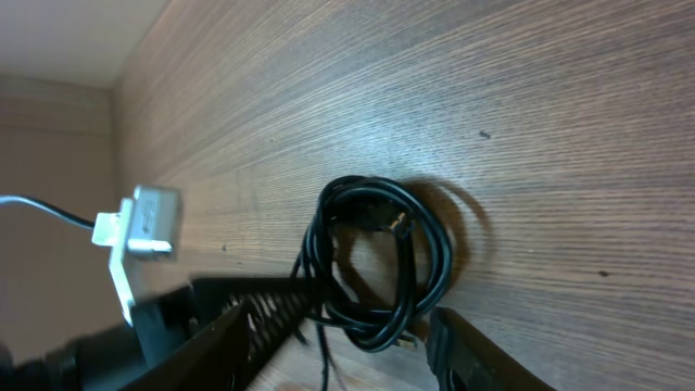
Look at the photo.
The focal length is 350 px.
between the spot at <190, 26> and the spot at <104, 200> which is further from camera
the spot at <104, 200>
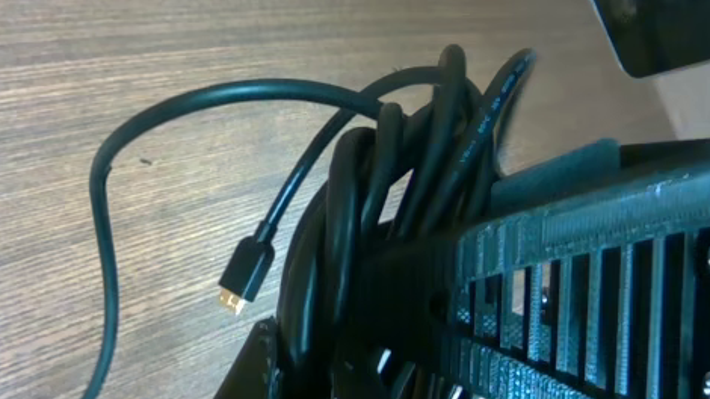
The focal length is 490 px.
between the spot at <378, 21> and the spot at <79, 395> which is further from camera
the spot at <378, 21>
